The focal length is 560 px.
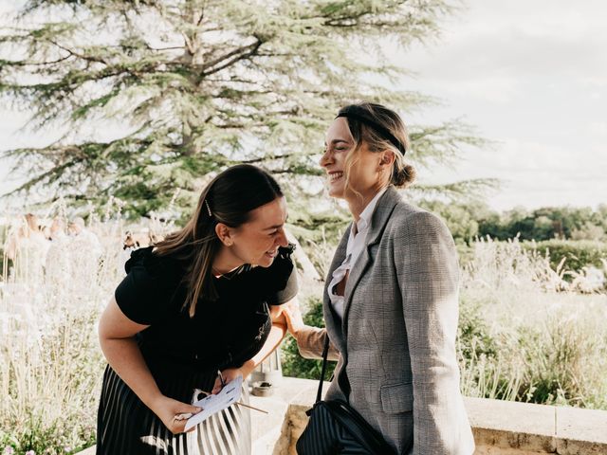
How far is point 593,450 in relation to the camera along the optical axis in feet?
8.45

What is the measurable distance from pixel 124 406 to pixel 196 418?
287 millimetres

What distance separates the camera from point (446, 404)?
1.46 m

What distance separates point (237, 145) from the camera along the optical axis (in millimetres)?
14898

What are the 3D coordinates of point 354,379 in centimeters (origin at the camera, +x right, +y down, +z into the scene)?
(15, 45, 165)

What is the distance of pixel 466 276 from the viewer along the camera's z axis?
23.8 feet

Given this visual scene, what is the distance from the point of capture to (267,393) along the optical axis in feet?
9.99

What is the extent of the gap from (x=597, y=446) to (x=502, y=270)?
446cm

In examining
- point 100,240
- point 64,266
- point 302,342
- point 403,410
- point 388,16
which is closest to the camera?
point 403,410

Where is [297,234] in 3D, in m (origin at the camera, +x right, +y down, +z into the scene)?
(-0.15, 0.18, 13.89)

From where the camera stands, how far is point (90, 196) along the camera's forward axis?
1559 centimetres

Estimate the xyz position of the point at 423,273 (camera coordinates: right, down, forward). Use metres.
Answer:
(0.32, 0.12, 1.48)

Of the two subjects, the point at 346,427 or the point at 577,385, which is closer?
the point at 346,427

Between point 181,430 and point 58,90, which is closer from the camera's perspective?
point 181,430

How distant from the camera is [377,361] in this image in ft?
5.14

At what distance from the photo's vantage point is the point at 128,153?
15594 mm

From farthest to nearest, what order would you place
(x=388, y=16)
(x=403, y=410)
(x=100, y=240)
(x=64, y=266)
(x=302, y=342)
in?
(x=388, y=16) > (x=100, y=240) > (x=64, y=266) > (x=302, y=342) > (x=403, y=410)

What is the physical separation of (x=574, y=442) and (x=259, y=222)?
1.89 m

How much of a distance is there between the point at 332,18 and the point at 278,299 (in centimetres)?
1440

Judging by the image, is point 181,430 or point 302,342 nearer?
point 181,430

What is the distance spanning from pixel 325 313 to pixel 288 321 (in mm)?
450

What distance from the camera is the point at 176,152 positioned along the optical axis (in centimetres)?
1536

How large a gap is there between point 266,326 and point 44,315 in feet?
6.68
